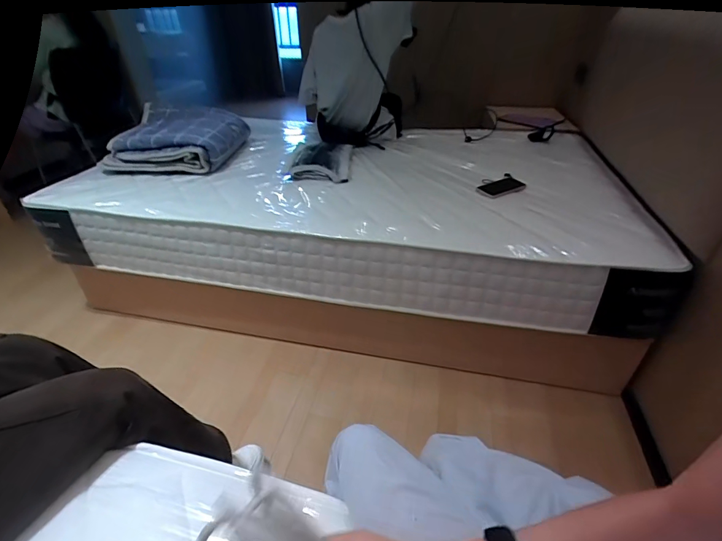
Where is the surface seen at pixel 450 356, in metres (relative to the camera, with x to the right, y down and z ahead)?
(0.284, 0.272, 1.217)

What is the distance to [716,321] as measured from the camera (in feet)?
2.80

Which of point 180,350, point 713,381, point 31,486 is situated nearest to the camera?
point 31,486

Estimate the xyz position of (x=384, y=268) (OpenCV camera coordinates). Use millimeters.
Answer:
(65, -6, 1058)

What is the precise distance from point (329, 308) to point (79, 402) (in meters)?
0.75

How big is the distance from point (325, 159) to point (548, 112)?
1421 millimetres

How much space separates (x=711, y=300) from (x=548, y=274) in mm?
332

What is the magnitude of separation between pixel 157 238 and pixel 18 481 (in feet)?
2.75

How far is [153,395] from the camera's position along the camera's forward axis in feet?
2.12

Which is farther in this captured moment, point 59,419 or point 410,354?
point 410,354

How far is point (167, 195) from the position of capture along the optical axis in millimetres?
1268

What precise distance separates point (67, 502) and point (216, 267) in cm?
77.9

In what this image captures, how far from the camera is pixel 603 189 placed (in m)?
1.19

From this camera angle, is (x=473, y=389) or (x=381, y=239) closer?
(x=381, y=239)

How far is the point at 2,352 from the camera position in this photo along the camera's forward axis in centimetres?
64.5

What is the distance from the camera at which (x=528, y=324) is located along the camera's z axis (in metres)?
1.06

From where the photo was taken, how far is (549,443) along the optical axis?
3.524 ft

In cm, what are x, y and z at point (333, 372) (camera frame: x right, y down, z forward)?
(-9.3, 34.5, 129.8)

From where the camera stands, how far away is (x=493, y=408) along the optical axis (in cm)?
116.6

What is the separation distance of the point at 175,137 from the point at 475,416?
139.2 centimetres

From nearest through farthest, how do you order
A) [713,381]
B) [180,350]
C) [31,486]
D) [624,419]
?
[31,486] → [713,381] → [624,419] → [180,350]

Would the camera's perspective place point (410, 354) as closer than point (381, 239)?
No

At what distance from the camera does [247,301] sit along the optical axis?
125.4cm
